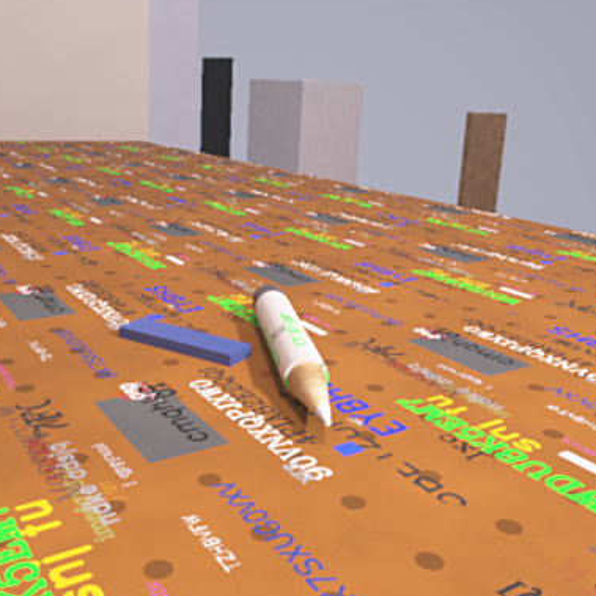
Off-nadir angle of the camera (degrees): 74
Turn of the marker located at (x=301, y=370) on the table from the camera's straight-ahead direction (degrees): 11
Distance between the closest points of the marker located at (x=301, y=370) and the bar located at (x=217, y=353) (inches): 0.3
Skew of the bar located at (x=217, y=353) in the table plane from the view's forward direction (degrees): 63
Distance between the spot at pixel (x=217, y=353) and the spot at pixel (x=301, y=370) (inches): 2.0
